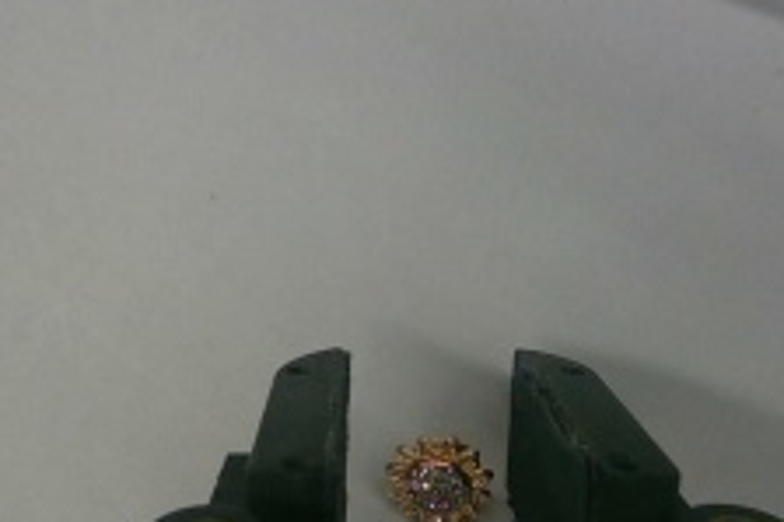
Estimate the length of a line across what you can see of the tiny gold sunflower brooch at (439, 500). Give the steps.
Actual span: about 1.4 cm
Edge pixels: (393, 500), (484, 500)
Span in pixels = 484 - 393 = 91 px
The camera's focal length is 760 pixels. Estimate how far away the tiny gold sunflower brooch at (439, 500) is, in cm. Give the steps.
Distance = focal length * actual span / span in pixels = 760 * 1.4 / 91 = 11.7 cm
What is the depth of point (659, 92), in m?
0.111
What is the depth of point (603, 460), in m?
0.071
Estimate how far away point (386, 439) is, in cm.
12.1
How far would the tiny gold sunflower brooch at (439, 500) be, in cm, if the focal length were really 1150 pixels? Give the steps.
Distance = focal length * actual span / span in pixels = 1150 * 1.4 / 91 = 17.7 cm
